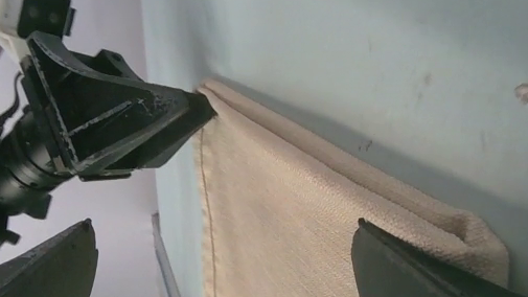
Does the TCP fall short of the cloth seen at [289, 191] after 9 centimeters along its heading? Nope
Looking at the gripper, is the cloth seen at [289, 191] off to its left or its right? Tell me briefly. For the cloth seen at [289, 191], it's right.
